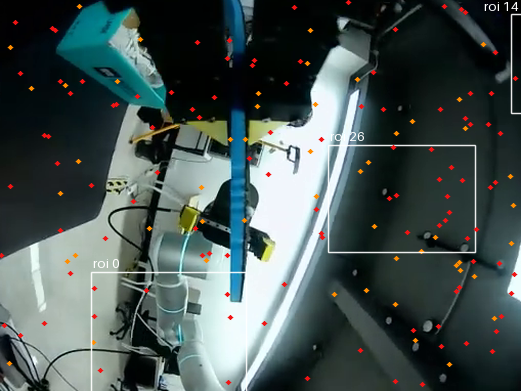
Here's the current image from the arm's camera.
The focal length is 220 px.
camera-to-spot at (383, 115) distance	3.1 meters.
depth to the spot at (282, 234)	3.3 meters.
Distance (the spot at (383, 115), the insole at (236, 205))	3.9 meters.
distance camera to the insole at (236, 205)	0.1 meters.
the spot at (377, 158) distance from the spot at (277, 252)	2.3 meters.
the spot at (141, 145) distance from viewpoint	2.1 meters.
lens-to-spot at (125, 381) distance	2.3 meters.
